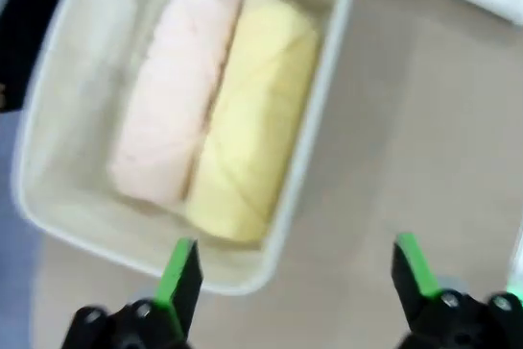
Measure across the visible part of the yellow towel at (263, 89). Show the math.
Physical span ~ 22.0 cm
Edges: (220, 237), (290, 1)
Apparent span = sqrt((290 - 220)**2 + (237 - 1)**2) = 246 px
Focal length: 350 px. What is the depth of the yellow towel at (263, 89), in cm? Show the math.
Distance = focal length * physical span / apparent span = 350 * 22.0 / 246 = 31.3 cm
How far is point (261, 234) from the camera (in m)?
0.30
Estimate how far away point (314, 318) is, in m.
0.36
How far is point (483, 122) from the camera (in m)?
0.38
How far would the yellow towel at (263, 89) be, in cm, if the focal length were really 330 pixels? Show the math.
Distance = focal length * physical span / apparent span = 330 * 22.0 / 246 = 29.5 cm
